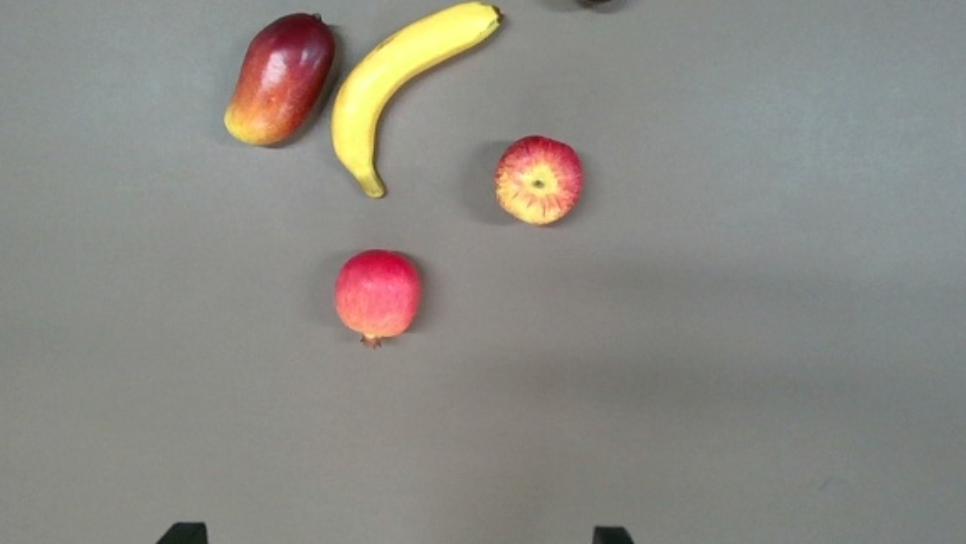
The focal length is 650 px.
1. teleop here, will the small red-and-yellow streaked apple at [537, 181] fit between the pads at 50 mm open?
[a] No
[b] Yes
a
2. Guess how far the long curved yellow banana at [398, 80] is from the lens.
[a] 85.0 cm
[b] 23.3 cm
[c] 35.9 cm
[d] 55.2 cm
d
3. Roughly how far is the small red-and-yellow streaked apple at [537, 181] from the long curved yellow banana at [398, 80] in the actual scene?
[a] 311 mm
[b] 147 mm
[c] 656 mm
b
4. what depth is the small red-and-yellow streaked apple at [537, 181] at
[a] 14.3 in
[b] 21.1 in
b
